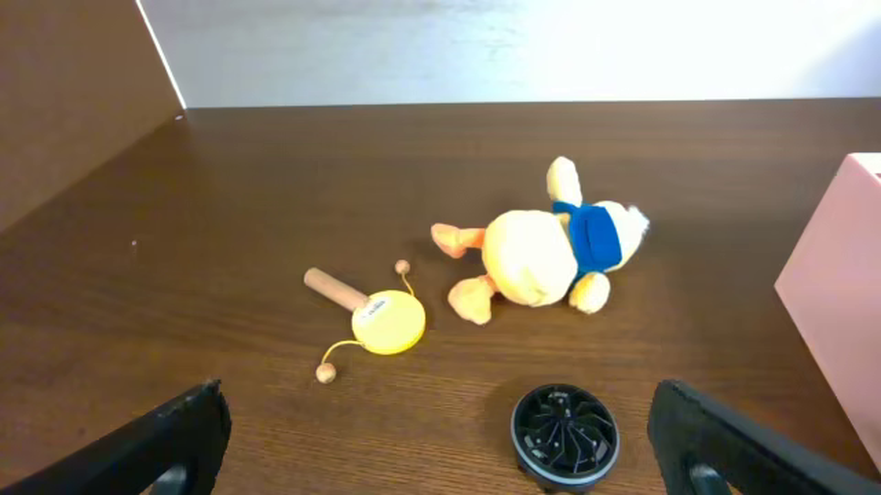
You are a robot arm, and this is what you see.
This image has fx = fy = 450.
> Which side of the disc, right or left from the camera's view, is farther from the rattle for a hand to reach in?
Right
> Which of the disc or the duck leaves more empty space between itself and the bottom of the image?
The duck
> Coming at the rattle from the side opposite the disc: is that the left or right in the camera image?
Left
